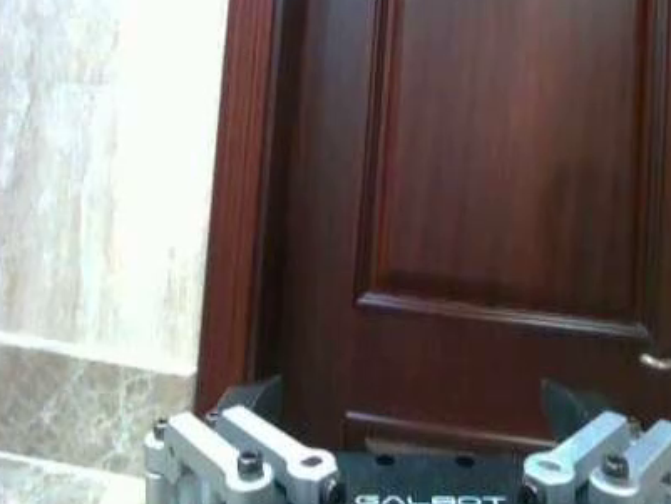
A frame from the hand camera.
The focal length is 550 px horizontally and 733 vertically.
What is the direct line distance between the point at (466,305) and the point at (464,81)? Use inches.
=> The straight-line distance between the point at (466,305) and the point at (464,81) is 10.2 in.
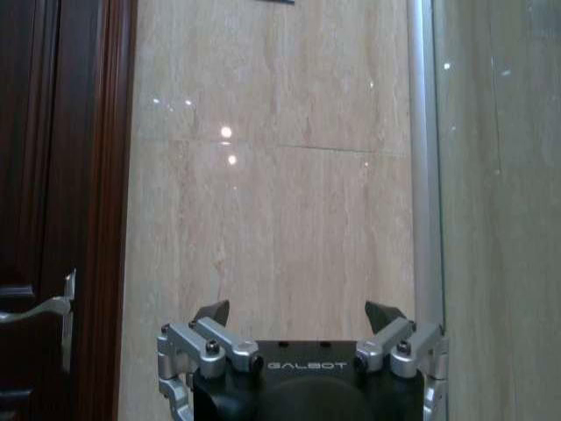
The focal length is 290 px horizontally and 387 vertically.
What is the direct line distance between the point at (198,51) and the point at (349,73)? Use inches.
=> The straight-line distance between the point at (198,51) and the point at (349,73) is 11.1 in.
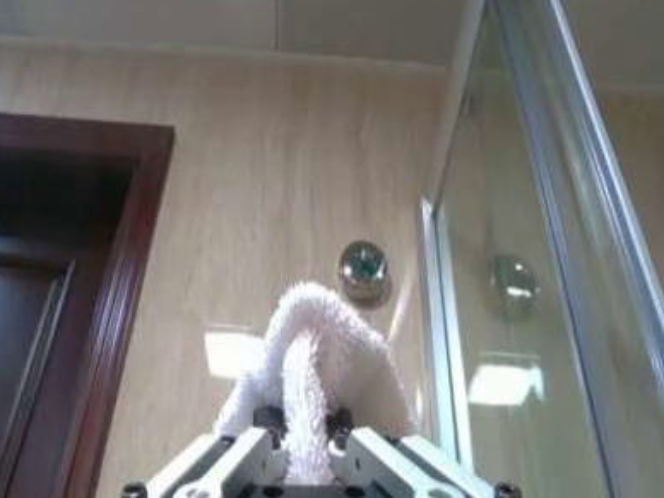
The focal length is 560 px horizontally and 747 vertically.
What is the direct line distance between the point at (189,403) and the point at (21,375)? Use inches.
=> The straight-line distance between the point at (189,403) and the point at (21,375) is 14.5 in.
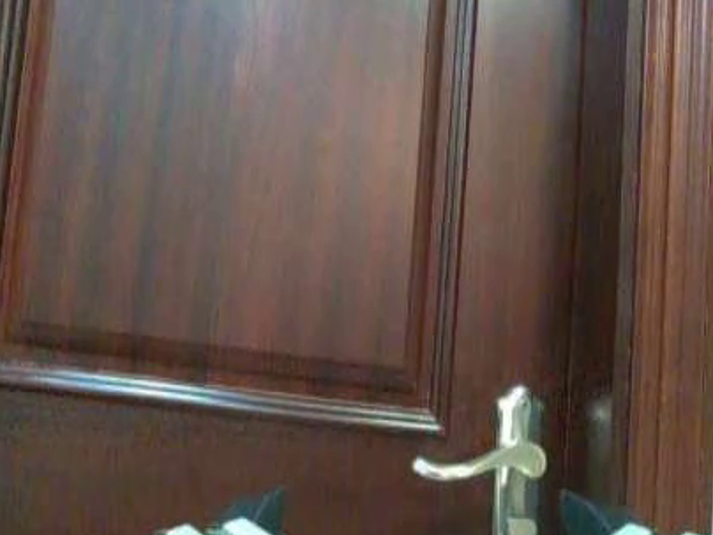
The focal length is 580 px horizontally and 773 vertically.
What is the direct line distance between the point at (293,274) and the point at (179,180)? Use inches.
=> The straight-line distance between the point at (293,274) and the point at (179,180) is 5.1 in.
